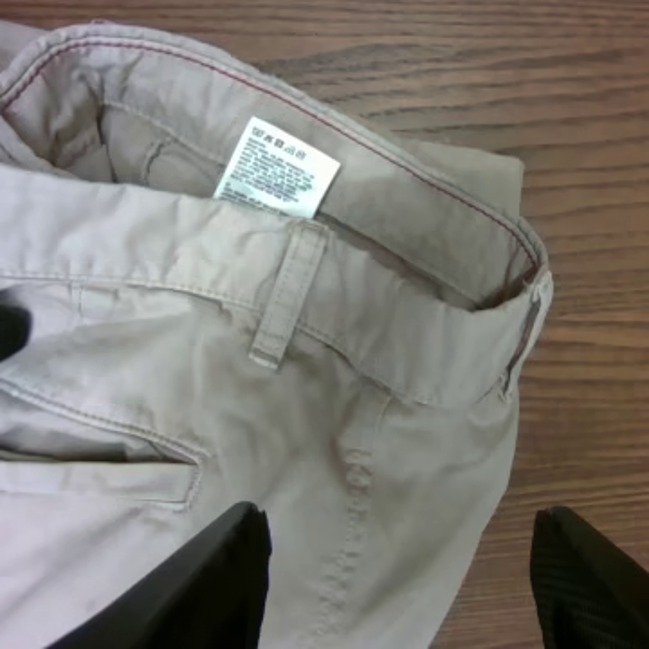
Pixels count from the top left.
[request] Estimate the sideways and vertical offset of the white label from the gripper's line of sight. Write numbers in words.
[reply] Left by two inches, then up by one inch
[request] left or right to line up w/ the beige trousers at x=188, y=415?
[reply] Left
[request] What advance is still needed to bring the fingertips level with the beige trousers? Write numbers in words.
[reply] Five inches
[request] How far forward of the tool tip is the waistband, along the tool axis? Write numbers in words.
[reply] Six inches
